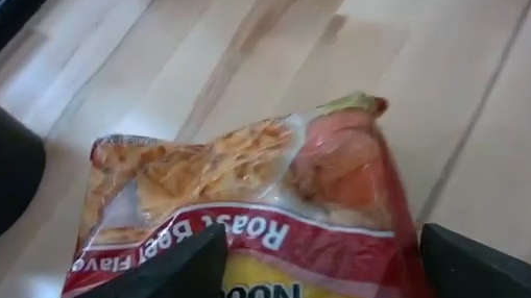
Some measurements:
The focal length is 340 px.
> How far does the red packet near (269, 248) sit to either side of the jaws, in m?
left: 0.017 m
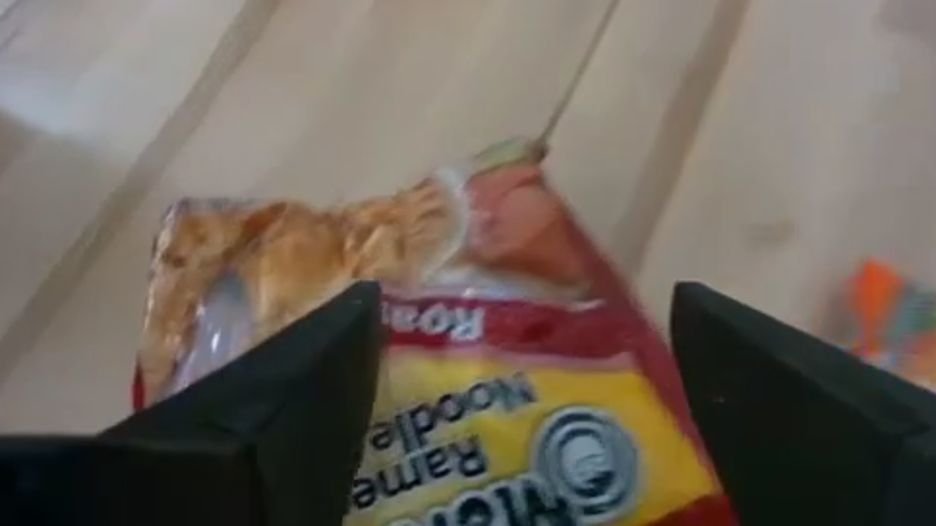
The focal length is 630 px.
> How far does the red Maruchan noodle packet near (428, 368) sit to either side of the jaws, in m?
left: 0.019 m
